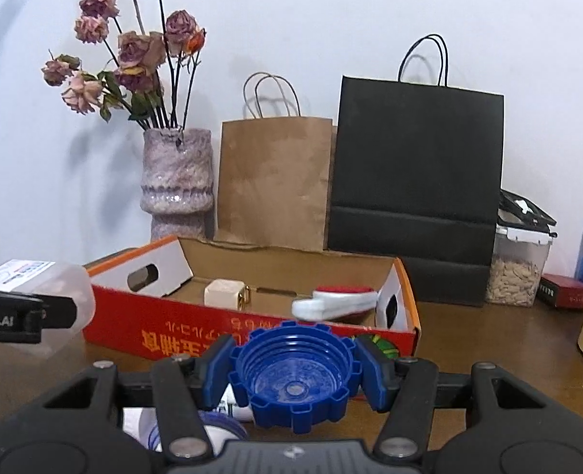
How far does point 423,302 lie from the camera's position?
50.1cm

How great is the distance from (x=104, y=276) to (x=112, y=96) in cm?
36.0

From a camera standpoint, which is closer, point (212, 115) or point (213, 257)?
point (213, 257)

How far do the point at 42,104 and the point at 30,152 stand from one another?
0.14 metres

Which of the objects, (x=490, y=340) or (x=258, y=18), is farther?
(x=258, y=18)

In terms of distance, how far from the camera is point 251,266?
1.673ft

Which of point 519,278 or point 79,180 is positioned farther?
point 79,180

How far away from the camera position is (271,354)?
0.13m

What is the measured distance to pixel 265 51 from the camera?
0.61 m

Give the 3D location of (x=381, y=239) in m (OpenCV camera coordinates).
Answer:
(0.131, 0.003, 0.513)

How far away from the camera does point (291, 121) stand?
1.864 ft

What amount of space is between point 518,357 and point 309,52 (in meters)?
0.58

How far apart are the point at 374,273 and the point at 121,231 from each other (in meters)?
0.58

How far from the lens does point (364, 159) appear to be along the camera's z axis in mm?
504

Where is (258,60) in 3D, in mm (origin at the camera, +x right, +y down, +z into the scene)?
(-63, -333, 616)

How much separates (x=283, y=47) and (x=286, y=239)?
359mm

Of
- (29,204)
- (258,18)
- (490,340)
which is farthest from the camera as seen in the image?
(29,204)

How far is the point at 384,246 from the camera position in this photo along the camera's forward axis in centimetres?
51.3

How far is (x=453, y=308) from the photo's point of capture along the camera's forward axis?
0.48 metres

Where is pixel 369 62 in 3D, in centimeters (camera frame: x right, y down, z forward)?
(13.6, -31.0, 57.2)

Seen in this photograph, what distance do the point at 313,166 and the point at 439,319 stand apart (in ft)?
0.99

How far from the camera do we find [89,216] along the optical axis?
2.540 ft

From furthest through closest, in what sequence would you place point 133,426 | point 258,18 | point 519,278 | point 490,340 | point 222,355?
point 258,18 → point 519,278 → point 490,340 → point 133,426 → point 222,355
